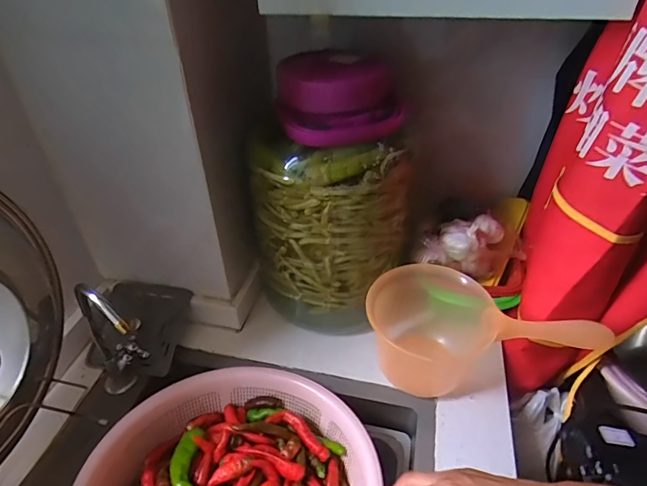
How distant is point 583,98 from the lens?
1.604 ft

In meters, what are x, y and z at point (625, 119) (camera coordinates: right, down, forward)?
(0.276, -0.113, 0.394)

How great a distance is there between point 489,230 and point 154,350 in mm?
502

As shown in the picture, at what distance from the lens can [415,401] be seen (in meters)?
0.557

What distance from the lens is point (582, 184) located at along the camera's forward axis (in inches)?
17.61

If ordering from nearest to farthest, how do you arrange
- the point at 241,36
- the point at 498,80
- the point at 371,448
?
the point at 241,36
the point at 371,448
the point at 498,80

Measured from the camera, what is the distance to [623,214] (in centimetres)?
42.7

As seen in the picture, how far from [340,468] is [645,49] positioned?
1.742 ft

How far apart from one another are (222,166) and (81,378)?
0.356 m

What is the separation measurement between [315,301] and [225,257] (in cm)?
13.9

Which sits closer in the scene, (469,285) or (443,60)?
(443,60)

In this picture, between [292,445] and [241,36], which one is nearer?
[241,36]

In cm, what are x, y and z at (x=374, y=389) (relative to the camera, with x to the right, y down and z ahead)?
(6.7, 19.4, 57.2)

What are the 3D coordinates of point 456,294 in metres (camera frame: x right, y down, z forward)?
(0.185, 0.071, 0.598)

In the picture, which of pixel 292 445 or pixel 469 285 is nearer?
pixel 292 445

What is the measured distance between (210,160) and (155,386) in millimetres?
319

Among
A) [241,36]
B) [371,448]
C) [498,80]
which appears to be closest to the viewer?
[241,36]

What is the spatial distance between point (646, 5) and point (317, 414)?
552mm

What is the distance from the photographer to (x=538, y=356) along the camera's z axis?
1.910 ft

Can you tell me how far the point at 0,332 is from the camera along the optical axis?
0.462m

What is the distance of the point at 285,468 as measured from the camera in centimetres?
49.5

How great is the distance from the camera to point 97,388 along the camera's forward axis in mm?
575

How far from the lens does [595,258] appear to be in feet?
1.522
